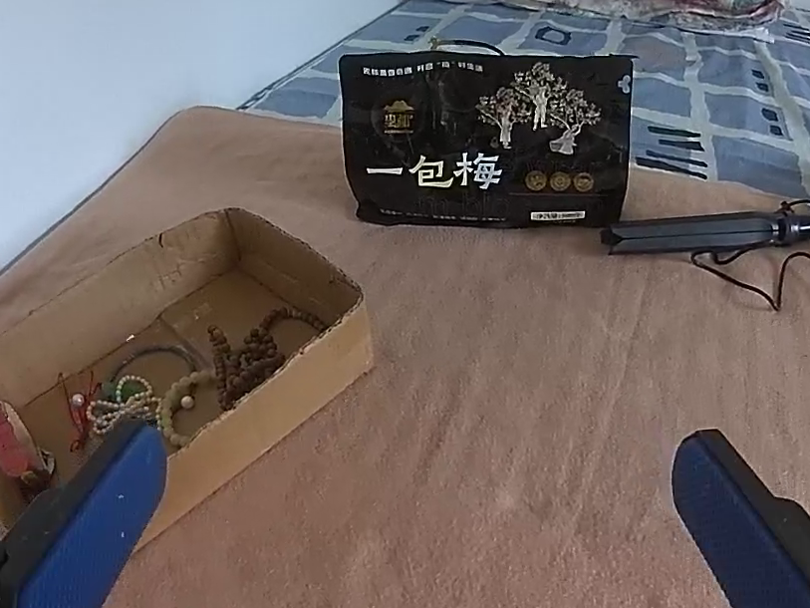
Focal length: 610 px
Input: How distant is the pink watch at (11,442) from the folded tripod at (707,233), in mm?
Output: 527
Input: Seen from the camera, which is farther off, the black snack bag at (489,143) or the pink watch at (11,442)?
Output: black snack bag
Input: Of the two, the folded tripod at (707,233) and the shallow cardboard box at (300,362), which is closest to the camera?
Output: shallow cardboard box
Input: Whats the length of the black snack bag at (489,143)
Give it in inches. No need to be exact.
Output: 9
